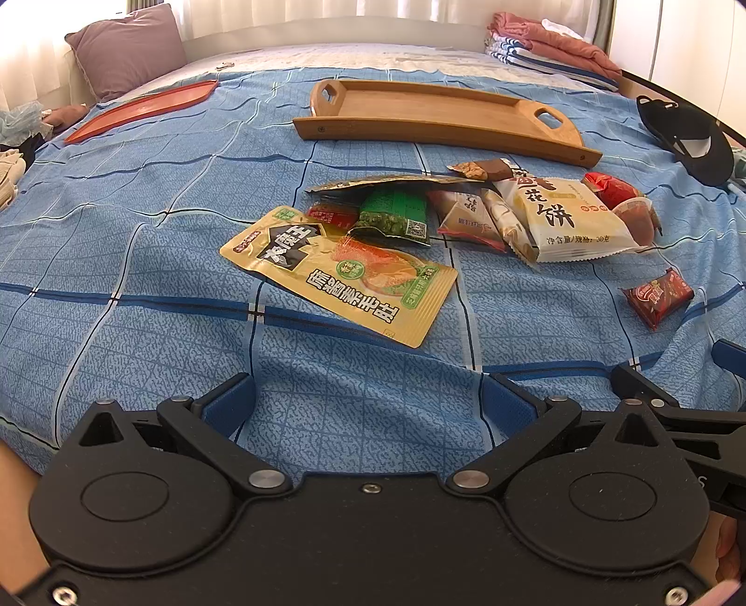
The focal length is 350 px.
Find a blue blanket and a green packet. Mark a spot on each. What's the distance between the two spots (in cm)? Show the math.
Blue blanket: pixel (120, 297), depth ≈ 17.4 cm
Green packet: pixel (392, 213), depth ≈ 21.8 cm
Difference in the image plane ≈ 17.6 cm
Depth difference = 21.8 - 17.4 = 4.4 cm
Straight-line distance = √(difference in the image plane² + depth difference²) = √(17.6² + 4.4²) = 18.1 cm
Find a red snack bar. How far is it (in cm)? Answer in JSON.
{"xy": [653, 299], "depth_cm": 17.4}
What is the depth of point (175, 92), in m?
0.66
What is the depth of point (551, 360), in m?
0.16
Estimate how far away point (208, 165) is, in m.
0.30
